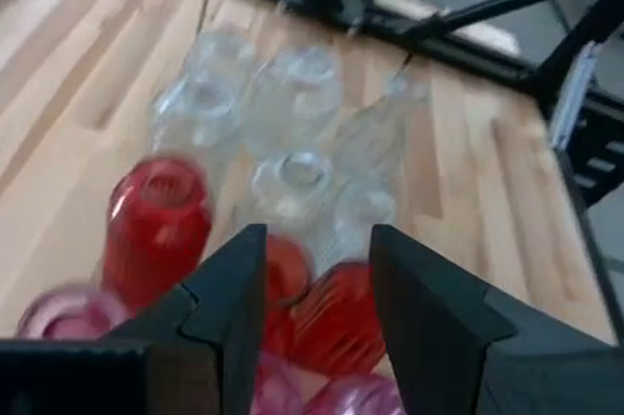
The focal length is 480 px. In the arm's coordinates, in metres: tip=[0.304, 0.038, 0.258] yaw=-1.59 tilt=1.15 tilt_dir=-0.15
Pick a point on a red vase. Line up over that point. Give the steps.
Red vase: pixel (162, 209)
Spot straight below the gripper: below the picture
Gap right in the picture ≈ -0.040 m
Gap up in the picture ≈ 0.071 m
Picture right, in the arm's axes = (cos(yaw), sin(yaw)) = (cos(-1.59), sin(-1.59)) = (-0.019, -1.000)
Picture up, in the arm's axes = (-sin(yaw), cos(yaw)) = (1.000, -0.019)
Move = gap right × picture right + gap up × picture up = -0.040 × (-0.019, -1.000) + 0.071 × (1.000, -0.019) = (0.072, 0.039) m
Target = tip + move = (0.304, 0.038) + (0.072, 0.039) = (0.376, 0.077) m
Length of the move = √(0.072² + 0.039²) = 0.082 m
Lined up already (within 0.02 m)? 0.082 ≥ 0.02, so no
